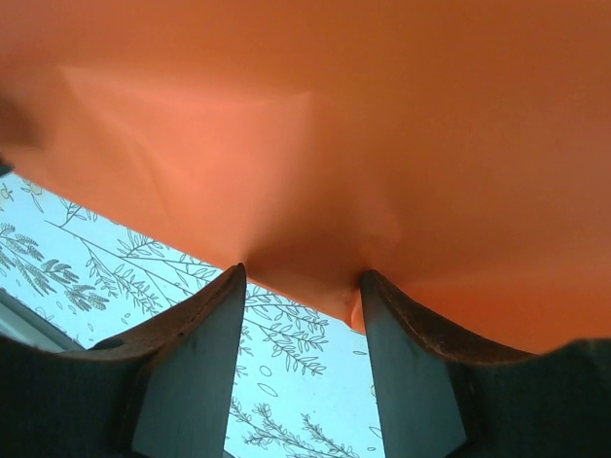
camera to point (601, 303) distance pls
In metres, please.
roughly 0.119 m
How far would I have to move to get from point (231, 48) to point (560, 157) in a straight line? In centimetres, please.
roughly 11.1 cm
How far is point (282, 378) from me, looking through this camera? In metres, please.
roughly 0.184 m
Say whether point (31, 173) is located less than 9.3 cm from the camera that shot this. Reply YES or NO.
NO
